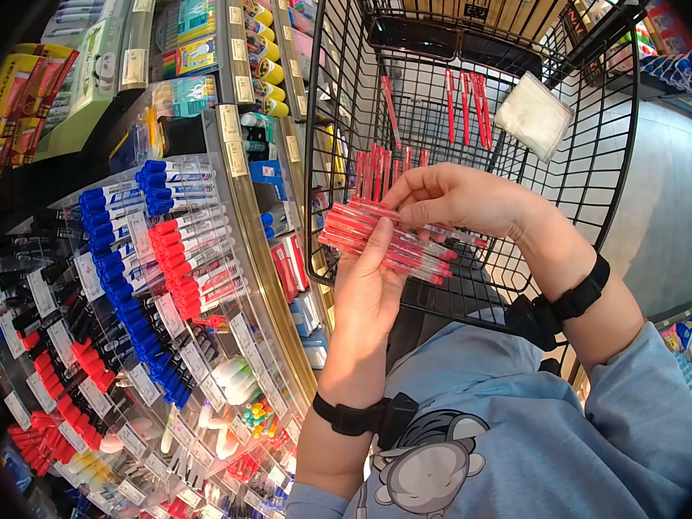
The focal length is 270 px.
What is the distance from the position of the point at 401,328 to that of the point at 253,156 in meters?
0.614

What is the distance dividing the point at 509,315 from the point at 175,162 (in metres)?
0.473

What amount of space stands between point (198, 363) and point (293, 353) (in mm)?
211

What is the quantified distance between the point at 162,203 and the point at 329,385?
0.314 metres

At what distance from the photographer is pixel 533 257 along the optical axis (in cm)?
19.5

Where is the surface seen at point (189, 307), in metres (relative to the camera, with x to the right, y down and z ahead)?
(-0.241, 0.072, 0.353)

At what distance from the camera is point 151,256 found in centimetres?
32.2

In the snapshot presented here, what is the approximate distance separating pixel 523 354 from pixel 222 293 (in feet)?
1.581

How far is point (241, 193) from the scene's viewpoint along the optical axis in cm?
44.1

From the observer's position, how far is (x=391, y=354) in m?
0.734

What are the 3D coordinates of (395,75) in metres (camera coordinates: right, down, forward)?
(0.184, -0.719, 0.848)

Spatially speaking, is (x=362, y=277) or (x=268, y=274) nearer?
(x=362, y=277)

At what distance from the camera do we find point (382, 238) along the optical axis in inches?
9.81

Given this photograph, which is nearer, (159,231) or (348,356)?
(348,356)

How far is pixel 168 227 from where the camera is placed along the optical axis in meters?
0.307

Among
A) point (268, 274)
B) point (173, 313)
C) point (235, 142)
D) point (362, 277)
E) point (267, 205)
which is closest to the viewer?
point (362, 277)

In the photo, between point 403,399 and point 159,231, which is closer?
point 403,399

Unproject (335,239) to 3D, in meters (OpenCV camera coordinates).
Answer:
(-0.011, -0.021, 0.279)

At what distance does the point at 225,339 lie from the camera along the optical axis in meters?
0.438

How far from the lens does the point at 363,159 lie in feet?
1.467

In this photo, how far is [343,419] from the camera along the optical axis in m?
0.244

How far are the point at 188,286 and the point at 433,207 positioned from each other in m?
0.335

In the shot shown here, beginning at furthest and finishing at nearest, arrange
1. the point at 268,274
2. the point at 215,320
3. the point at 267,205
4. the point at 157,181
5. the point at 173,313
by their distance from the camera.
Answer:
1. the point at 267,205
2. the point at 268,274
3. the point at 215,320
4. the point at 173,313
5. the point at 157,181
